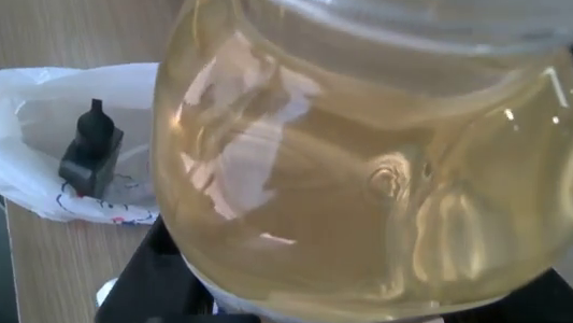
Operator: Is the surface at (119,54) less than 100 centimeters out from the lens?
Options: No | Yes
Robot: Yes
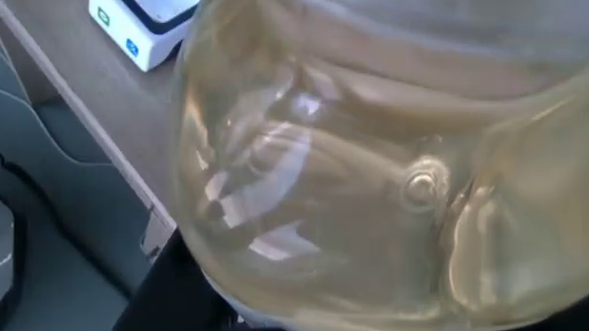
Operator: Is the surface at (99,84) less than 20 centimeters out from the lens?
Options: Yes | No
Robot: No
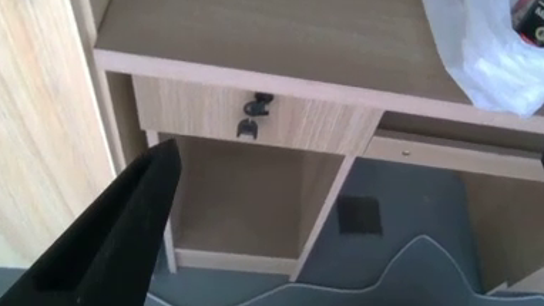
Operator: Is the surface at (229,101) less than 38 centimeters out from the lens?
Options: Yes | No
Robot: No
